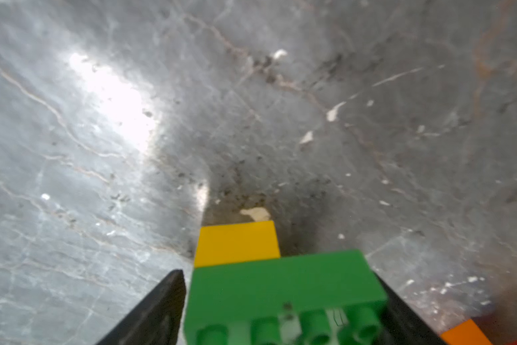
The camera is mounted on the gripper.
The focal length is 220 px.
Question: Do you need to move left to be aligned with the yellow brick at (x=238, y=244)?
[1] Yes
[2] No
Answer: 1

